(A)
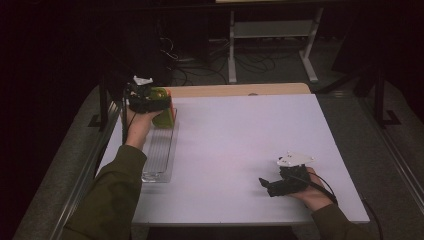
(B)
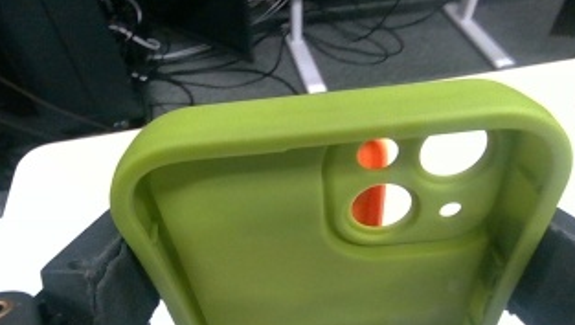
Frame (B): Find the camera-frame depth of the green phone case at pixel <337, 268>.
3.4 inches, roughly.

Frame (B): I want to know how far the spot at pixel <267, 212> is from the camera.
Around 3.1 inches.

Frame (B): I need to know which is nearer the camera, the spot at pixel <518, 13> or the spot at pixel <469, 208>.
The spot at pixel <469, 208> is the nearer one.

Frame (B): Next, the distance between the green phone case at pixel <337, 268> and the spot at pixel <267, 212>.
I get 0.9 inches.

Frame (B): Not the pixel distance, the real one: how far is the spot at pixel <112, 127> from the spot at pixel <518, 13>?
I'd say 69.0 inches.

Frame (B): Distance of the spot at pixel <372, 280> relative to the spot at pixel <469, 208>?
Roughly 1.0 inches in a straight line.

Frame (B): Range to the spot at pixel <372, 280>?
3.5 inches, roughly.

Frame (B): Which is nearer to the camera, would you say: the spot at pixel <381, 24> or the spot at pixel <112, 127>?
That's the spot at pixel <112, 127>.

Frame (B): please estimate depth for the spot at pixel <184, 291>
3.3 inches or so.

